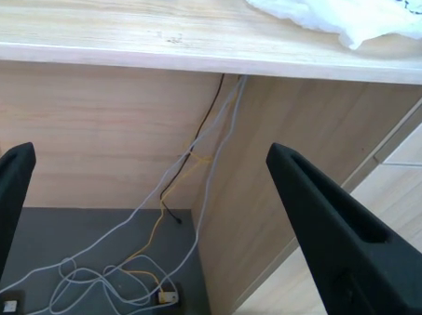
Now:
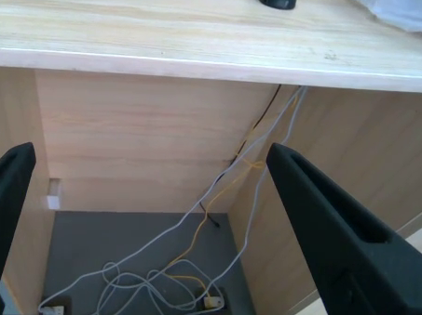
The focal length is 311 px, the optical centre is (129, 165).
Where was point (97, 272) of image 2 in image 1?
[50, 267]
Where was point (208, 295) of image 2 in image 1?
[161, 289]
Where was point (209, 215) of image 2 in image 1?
[169, 211]
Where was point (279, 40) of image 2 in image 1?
[123, 25]
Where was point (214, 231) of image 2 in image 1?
[177, 228]
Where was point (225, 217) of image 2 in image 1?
[189, 214]
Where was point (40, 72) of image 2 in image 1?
out of view
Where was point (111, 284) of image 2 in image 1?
[66, 279]
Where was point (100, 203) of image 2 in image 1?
[61, 199]
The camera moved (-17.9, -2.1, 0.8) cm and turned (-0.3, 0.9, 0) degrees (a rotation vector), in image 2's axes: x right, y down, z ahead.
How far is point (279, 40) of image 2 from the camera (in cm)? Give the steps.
Match in image 1: (123, 25)
Lens distortion: small
Corrected for the turn = (123, 25) rotated by (0.3, -0.9, 0) degrees = (118, 23)
Disparity in x = 118 - 279 = -161 px
Pixels from centre = 118 - 129 = -11 px
Depth = (focal length · move right - pixels from centre · move ahead) / disparity = (311 · (-17.9) - (-11) · 0.8) / (-161) = (-5566.9 - (-8.8)) / (-161) = -5558.1 / (-161) = 34.5 cm
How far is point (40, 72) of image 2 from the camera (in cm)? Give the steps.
Match in image 1: out of view, so can't triangulate
Depth ≈ 82.6 cm
